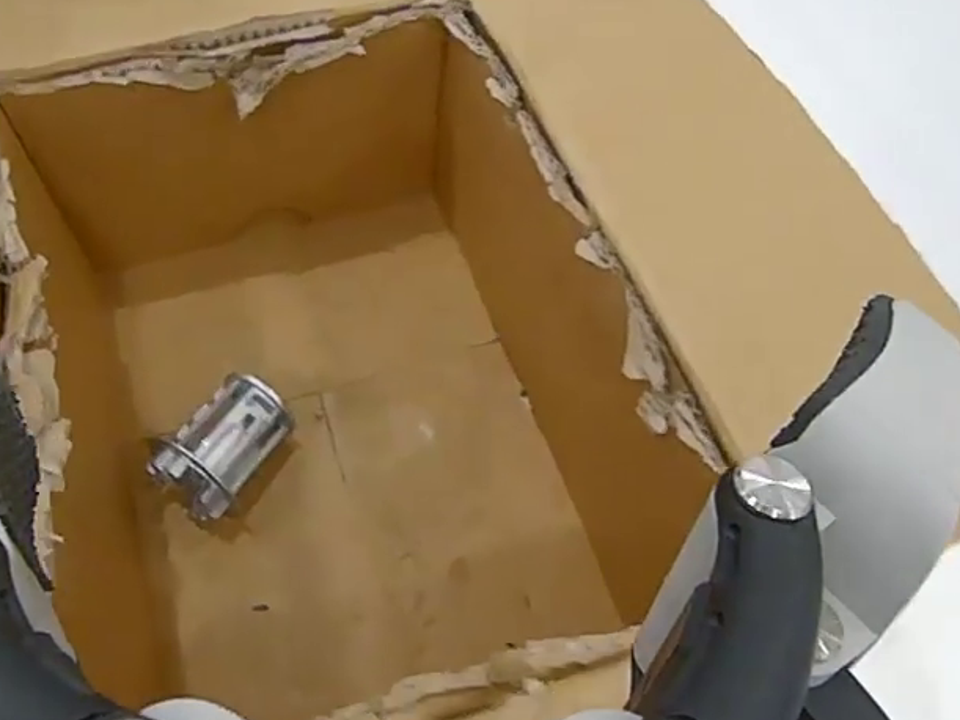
Not the length, the width: how wide is the silver metal cylinder @ (239, 426), in m?
Answer:
About 0.040 metres.
What is the true 3D distance from the cardboard box @ (533, 247) to the silver metal cylinder @ (239, 426), in m?
Answer:
About 0.167 metres.
So how far away from us is the silver metal cylinder @ (239, 426) in this picture, in m?
Answer:
About 0.377 metres.
